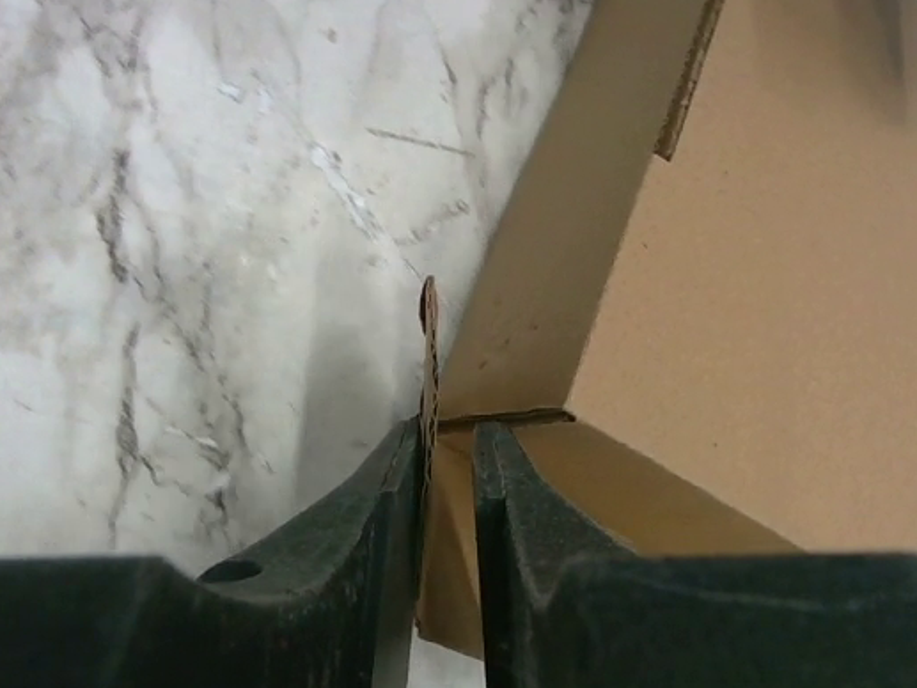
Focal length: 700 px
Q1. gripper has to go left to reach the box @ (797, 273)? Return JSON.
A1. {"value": false}

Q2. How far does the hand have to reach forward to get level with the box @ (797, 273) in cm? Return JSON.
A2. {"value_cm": 3.5}

